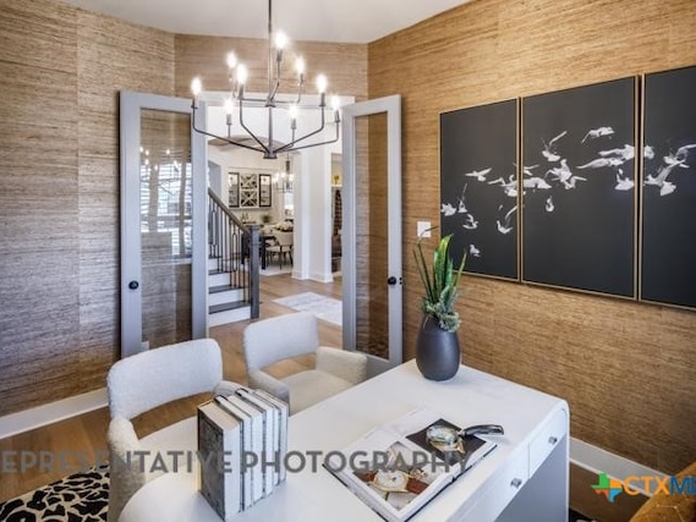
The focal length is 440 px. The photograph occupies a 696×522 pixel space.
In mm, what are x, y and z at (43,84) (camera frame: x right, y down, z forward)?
(-1966, -1137, 2820)

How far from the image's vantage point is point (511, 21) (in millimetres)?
2625

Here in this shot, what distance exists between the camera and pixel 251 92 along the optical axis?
346 cm

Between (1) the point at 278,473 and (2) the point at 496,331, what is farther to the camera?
(2) the point at 496,331

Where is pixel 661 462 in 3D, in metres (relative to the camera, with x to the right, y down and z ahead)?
(1.57, 1.01, 2.20)

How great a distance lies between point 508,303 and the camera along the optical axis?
278cm

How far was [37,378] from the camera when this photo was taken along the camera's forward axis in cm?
292

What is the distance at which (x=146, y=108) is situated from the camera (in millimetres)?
3131

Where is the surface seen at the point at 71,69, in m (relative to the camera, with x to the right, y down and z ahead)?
(-1.85, -1.28, 2.92)

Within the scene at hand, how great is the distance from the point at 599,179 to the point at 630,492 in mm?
1609

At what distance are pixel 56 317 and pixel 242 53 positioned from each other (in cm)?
236

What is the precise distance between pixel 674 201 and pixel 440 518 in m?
1.87

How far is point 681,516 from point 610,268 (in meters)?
1.64

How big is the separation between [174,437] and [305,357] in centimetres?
250

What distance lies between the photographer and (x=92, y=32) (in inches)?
117

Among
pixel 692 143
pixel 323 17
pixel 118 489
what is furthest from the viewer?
pixel 323 17

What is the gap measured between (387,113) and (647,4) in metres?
1.67

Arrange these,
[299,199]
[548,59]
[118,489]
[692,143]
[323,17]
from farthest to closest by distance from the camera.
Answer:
[299,199]
[323,17]
[548,59]
[692,143]
[118,489]

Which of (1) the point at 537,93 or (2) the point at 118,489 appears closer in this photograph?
(2) the point at 118,489

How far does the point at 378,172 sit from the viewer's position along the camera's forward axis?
3.50 m

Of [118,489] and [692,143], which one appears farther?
[692,143]

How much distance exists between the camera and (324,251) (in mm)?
8179

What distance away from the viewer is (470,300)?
118 inches
